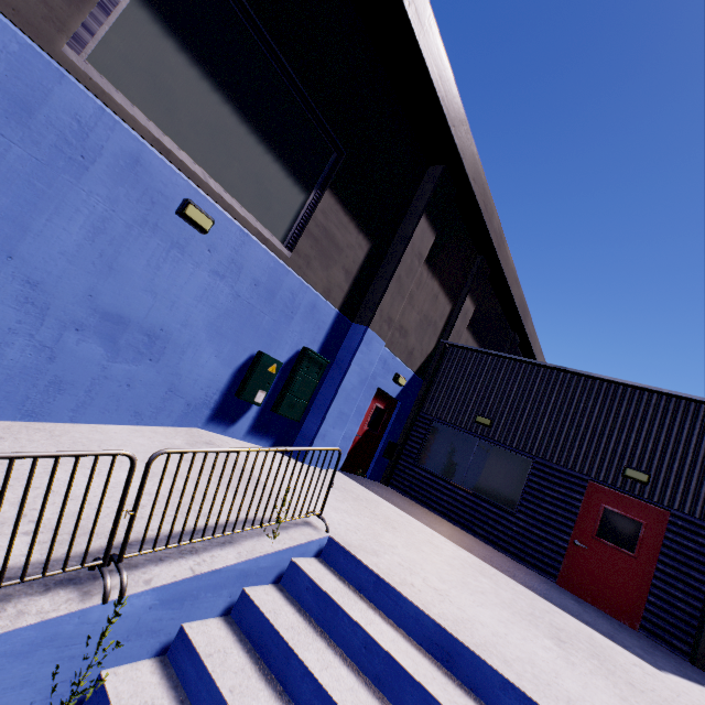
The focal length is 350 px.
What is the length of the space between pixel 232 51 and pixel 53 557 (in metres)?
6.95

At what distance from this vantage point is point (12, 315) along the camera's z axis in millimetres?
4297

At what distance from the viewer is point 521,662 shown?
3.22m

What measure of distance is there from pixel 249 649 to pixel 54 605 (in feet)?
5.05

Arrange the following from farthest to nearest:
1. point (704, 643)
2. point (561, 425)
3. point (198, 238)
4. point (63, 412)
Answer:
point (561, 425) > point (704, 643) > point (198, 238) > point (63, 412)

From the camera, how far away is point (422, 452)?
11.1m

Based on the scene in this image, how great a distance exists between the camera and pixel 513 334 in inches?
665

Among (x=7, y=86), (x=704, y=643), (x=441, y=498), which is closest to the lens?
(x=7, y=86)

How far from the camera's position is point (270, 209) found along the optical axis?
6660 millimetres

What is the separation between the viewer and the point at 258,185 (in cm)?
638

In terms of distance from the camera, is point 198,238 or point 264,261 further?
point 264,261

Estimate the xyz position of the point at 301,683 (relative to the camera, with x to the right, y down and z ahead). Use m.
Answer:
(-0.39, 2.52, 2.68)

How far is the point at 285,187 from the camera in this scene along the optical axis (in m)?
6.79

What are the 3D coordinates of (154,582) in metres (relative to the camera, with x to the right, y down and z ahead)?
(-1.51, 1.75, 2.69)

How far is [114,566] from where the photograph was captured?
2713 millimetres

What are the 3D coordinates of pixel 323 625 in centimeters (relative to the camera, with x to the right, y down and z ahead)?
(-27, 253, 327)

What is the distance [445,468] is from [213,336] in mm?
7691

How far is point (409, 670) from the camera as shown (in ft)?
9.14

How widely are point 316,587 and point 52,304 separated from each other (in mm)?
4704

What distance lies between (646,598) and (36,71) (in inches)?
514

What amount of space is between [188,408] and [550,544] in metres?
8.62

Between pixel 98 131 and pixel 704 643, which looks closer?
pixel 98 131

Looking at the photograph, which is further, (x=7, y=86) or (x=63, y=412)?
(x=63, y=412)
